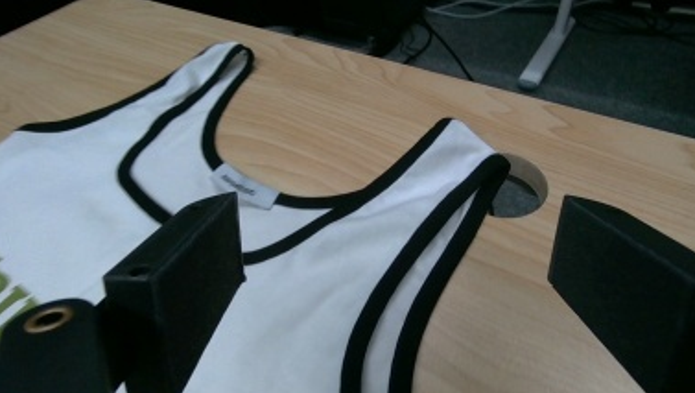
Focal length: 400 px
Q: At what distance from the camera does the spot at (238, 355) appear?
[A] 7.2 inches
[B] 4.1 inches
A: A
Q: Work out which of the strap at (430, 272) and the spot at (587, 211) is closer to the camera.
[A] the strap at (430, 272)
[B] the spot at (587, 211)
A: B
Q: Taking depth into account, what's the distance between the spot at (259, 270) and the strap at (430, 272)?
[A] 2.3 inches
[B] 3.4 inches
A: B
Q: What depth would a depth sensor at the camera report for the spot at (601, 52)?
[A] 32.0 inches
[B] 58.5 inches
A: B
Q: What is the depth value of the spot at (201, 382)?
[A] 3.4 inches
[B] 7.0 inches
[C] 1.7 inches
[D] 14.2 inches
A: B
